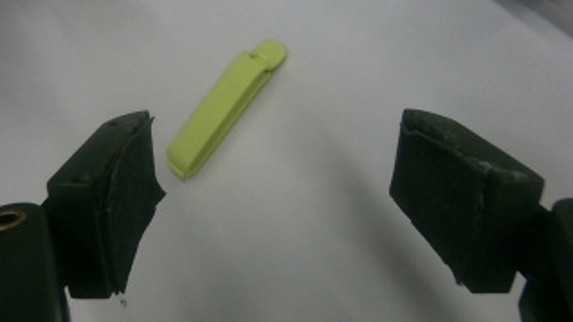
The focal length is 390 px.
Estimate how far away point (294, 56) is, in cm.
16.4
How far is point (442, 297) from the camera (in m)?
0.125
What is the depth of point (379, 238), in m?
0.135
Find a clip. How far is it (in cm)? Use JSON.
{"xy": [222, 107], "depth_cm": 15.4}
